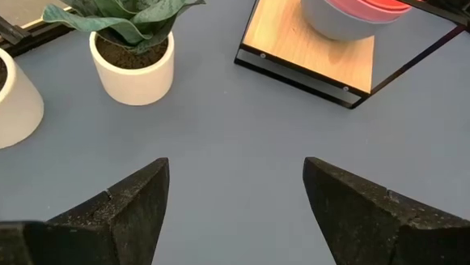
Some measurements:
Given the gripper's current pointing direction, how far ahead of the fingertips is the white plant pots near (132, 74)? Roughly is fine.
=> 186 millimetres
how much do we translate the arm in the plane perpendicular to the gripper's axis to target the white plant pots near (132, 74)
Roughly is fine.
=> left: 98 millimetres / up: 10 millimetres
